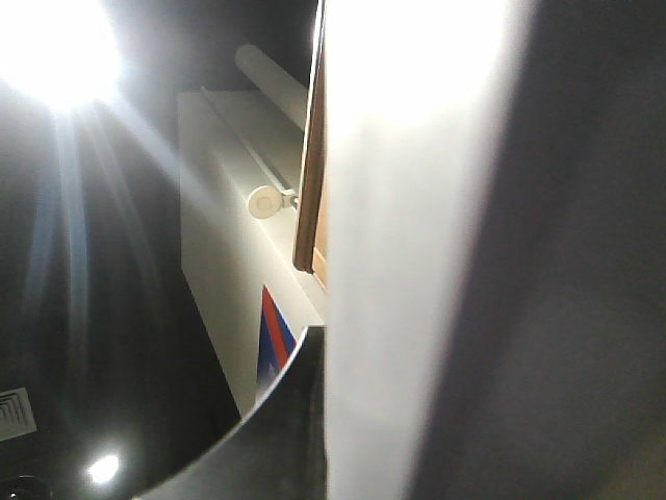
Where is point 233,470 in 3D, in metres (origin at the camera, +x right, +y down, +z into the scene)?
(-0.013, 0.031, 0.068)

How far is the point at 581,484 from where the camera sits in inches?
2.22

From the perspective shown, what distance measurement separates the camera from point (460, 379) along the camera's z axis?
1.91 inches

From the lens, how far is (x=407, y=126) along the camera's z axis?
0.047 metres

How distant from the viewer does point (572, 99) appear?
0.126 feet

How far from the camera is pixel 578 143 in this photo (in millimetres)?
40

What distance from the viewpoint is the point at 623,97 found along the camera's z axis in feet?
0.128

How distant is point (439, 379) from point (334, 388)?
2.3 cm

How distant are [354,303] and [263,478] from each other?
1.06 inches

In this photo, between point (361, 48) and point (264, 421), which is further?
point (264, 421)

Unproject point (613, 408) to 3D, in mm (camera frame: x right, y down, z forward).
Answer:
(27, 17, 51)

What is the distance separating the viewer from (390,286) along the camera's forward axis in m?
0.052

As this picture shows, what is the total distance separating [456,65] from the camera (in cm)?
4.1

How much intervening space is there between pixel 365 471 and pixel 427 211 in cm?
3.3

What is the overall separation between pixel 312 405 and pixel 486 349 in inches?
1.66

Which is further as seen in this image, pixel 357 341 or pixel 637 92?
pixel 357 341

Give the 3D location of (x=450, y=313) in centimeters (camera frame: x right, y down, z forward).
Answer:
(1.0, 0.7, 4.6)

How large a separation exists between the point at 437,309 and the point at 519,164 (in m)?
0.015

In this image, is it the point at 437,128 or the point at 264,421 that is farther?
the point at 264,421

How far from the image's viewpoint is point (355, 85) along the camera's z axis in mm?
54

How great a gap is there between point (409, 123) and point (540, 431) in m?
0.033
